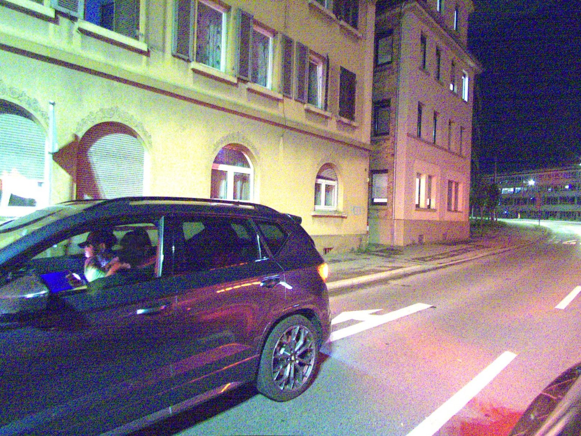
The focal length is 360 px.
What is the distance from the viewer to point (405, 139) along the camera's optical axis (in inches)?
633

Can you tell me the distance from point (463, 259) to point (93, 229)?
12891 mm

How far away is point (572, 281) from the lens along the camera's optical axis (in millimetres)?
8956

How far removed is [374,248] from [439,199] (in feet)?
21.6

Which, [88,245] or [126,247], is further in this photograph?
[88,245]

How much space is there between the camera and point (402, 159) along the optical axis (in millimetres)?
16179

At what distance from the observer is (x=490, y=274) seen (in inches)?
384

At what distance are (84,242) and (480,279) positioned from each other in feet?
28.8

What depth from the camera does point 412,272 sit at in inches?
383

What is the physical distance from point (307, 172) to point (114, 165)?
5791 mm

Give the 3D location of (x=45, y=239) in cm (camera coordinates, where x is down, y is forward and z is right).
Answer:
(11, 179, -127)

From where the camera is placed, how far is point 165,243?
7.72 feet

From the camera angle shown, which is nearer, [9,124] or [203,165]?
[9,124]

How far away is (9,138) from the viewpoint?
5.58m

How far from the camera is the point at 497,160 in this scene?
57688 mm

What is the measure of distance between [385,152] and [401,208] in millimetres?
2566

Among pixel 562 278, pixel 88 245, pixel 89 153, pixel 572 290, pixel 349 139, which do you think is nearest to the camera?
pixel 88 245

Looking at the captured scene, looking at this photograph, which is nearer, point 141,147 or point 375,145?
point 141,147

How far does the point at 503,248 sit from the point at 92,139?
16169 millimetres

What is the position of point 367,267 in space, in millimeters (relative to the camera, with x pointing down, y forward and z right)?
(1230, 9473, 1965)

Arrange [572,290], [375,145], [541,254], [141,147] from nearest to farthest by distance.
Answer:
1. [141,147]
2. [572,290]
3. [541,254]
4. [375,145]

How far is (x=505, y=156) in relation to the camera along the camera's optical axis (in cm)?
5762

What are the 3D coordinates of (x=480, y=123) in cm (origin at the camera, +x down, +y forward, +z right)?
(-1210, 5006, 2520)
